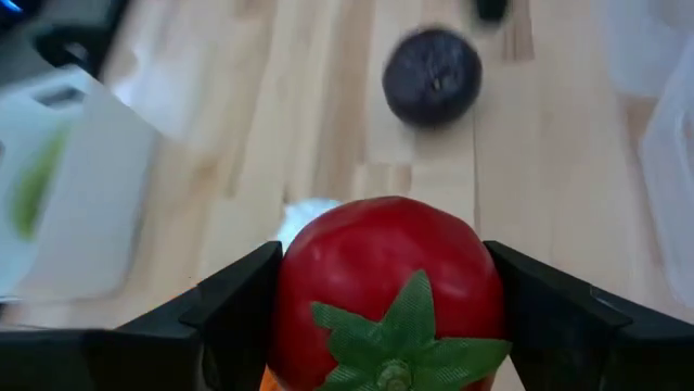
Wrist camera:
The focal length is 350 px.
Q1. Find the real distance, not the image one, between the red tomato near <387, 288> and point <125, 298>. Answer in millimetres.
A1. About 318 millimetres

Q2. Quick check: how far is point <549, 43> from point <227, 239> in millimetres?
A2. About 295 millimetres

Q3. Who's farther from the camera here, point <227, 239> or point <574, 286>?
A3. Point <227, 239>

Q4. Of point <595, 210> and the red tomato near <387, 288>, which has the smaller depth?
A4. The red tomato near <387, 288>

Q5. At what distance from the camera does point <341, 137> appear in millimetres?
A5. About 292 millimetres

